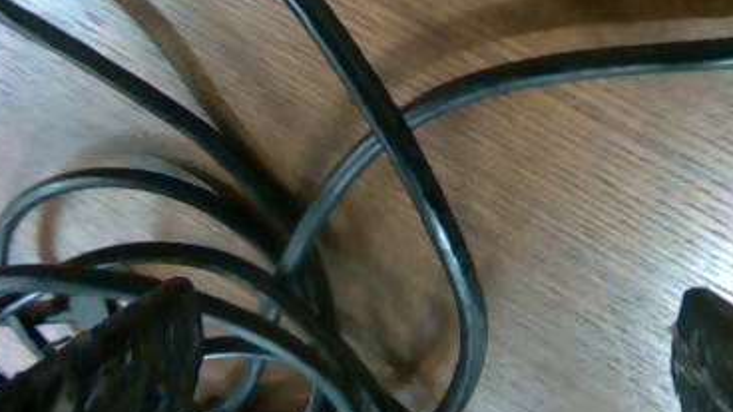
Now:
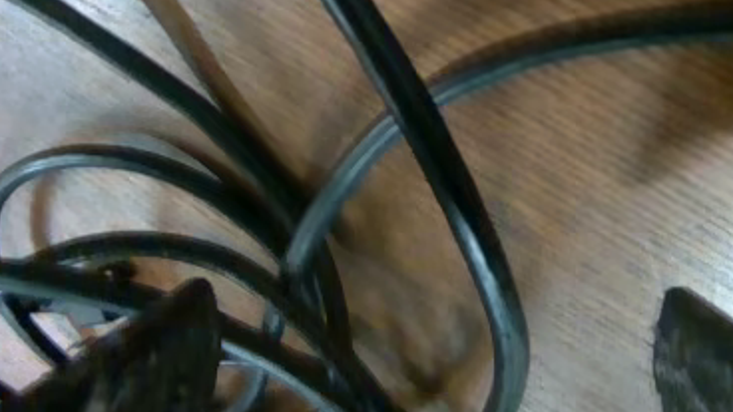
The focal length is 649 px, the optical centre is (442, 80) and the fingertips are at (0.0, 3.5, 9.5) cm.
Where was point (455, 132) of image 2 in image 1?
[425, 150]
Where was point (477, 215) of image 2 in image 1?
[445, 214]
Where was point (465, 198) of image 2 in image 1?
[436, 199]
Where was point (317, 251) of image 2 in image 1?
[309, 253]
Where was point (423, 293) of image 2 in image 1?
[400, 287]
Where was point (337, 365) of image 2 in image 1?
[328, 349]
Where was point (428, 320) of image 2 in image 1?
[405, 309]
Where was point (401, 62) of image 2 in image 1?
[380, 93]
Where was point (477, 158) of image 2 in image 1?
[443, 170]
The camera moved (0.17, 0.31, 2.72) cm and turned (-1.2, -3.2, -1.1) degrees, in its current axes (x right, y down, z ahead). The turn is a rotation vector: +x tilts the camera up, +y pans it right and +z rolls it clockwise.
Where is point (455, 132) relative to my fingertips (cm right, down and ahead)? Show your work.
Same point in image 1: (425, 150)
Lens distortion: small
Without the rotation = (425, 150) rotated by (1.2, 3.2, 1.1) degrees = (460, 136)
Parallax in x = 460 - 455 = 5 px, too small to triangulate
Estimated depth ≈ 12.5 cm
Right of the camera = (x - centre x) · depth / focal length = (455 - 442) · 12.5 / 649 = 0.3 cm
Down from the camera = (y - centre y) · depth / focal length = (132 - 80) · 12.5 / 649 = 1.0 cm
Offset = (right, down, depth) - fingertips = (0.3, 1.0, 12.5) - (0.0, 3.5, 9.5) = (0.3, -2.5, 3.0) cm
Between the fingers? no
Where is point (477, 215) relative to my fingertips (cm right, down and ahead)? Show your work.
Same point in image 1: (445, 214)
Lens distortion: small
Without the rotation = (445, 214) rotated by (1.2, 3.2, 1.1) degrees = (479, 200)
Parallax in y = 200 - 215 = -15 px
Pixels from centre = 200 - 80 = 120 px
Depth = (focal length · move down - pixels from centre · move ahead) / parallax = (649 · 0.31 - 120 · 2.72) / (-15) = (201.19 - 326.4) / (-15) = -125.21 / (-15) = 8.3 cm
Right of the camera = (x - centre x) · depth / focal length = (477 - 442) · 8.3 / 649 = 0.4 cm
Down from the camera = (y - centre y) · depth / focal length = (215 - 80) · 8.3 / 649 = 1.7 cm
Offset = (right, down, depth) - fingertips = (0.4, 1.7, 8.3) - (0.0, 3.5, 9.5) = (0.4, -1.8, -1.2) cm
Between the fingers? no
